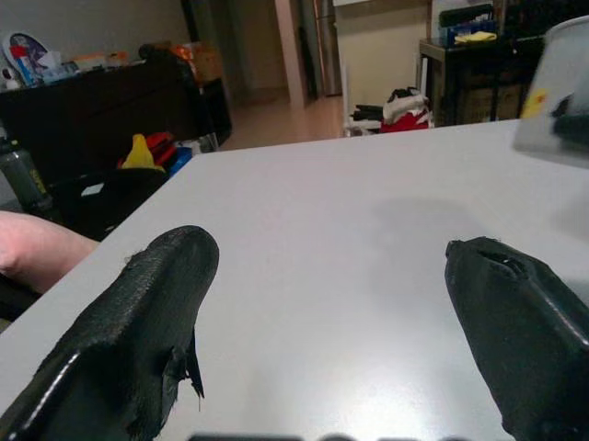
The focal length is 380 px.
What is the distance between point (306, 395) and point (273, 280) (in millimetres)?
134

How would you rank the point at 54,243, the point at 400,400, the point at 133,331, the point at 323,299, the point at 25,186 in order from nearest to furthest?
the point at 133,331 → the point at 400,400 → the point at 323,299 → the point at 54,243 → the point at 25,186

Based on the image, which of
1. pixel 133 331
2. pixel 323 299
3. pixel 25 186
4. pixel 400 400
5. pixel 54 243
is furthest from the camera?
pixel 25 186

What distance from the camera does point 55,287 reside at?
1.395ft

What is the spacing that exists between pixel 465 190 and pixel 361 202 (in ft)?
0.426

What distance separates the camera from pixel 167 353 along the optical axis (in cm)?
7.2

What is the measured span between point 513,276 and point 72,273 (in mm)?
487

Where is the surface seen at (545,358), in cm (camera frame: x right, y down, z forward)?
(4.2, 2.3, 6.3)

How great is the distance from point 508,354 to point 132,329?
70 millimetres

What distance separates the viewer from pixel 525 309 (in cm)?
6.8

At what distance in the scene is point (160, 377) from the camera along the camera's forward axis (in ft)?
0.231

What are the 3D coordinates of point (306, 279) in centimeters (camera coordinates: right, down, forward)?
(1.0, 5.4, 35.9)

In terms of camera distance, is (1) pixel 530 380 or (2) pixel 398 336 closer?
(1) pixel 530 380

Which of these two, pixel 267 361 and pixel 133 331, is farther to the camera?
pixel 267 361

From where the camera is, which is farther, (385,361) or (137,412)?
(385,361)

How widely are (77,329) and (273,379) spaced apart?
225 millimetres

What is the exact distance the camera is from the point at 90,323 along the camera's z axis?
6.1cm

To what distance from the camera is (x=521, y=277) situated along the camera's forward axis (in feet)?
0.233

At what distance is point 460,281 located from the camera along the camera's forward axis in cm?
9.3

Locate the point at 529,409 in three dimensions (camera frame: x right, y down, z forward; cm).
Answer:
(4.2, 3.3, 6.7)

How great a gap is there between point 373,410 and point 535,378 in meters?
0.190

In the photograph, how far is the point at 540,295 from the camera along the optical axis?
0.218 ft

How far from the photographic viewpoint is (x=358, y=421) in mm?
229
